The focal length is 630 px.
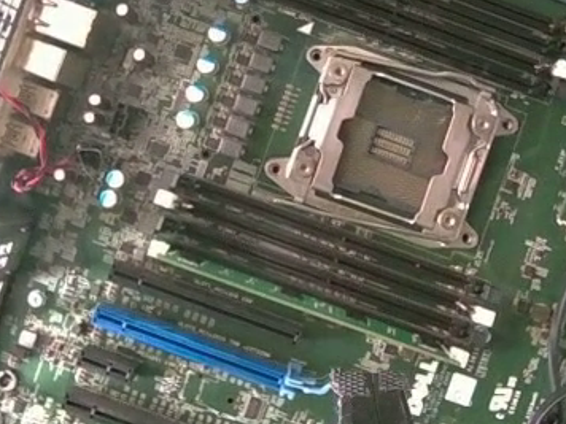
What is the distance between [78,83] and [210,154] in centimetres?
6.9

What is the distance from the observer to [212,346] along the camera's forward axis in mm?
290

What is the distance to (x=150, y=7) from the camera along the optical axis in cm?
29.3

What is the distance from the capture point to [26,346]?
0.304 metres

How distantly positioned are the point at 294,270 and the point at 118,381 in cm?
9.7

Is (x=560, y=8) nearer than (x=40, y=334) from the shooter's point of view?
Yes

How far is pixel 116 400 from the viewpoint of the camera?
0.303 m

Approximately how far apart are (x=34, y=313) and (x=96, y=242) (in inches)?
1.73

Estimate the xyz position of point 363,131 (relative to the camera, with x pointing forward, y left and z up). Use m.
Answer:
(0.285, -0.037, 0.038)

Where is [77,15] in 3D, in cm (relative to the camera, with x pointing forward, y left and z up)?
(26.5, 8.6, 8.3)

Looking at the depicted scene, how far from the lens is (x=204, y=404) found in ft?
0.991

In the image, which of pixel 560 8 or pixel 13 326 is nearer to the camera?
pixel 560 8

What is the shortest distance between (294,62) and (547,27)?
0.119 metres

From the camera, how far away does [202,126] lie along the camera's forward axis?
294mm

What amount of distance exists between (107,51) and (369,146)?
0.426 feet

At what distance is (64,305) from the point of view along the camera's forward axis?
0.304m

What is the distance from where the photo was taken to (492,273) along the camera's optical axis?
0.288 metres

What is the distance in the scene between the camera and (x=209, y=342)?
292 millimetres

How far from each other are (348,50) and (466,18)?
0.057m

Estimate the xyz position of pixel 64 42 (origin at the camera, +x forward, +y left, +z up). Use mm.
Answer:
(271, 93, 73)

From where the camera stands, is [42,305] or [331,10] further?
[42,305]
